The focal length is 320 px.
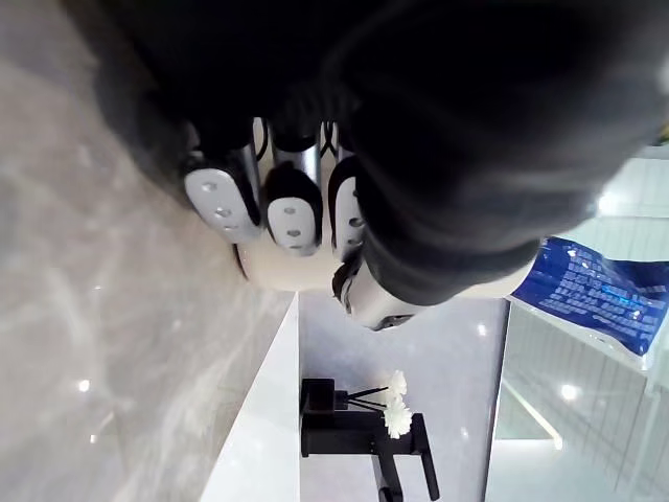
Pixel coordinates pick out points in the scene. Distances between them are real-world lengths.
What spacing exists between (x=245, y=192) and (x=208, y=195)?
0.035 ft

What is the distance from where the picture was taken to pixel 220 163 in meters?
0.088

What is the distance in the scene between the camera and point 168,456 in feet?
0.268

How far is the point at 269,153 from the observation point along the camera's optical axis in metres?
0.111

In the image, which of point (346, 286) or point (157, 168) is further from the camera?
point (346, 286)

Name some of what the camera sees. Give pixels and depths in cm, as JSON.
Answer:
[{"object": "cup", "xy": [303, 278], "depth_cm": 16.0}]

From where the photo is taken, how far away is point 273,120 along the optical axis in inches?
3.02

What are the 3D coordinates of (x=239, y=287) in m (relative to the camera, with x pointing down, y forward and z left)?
(0.011, 0.135, 0.045)

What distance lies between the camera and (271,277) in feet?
0.513

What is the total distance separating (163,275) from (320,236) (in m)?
0.049

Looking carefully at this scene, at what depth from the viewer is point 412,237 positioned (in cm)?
6.3

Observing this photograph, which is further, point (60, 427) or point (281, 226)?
point (281, 226)

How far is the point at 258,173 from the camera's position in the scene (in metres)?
0.104

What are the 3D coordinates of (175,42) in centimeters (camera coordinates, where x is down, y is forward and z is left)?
(-4.1, 5.8, 3.1)

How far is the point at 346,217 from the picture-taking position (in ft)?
0.305

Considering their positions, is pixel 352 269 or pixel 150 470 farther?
pixel 352 269

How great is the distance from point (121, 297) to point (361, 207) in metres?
0.053

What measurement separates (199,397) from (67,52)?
0.298 ft
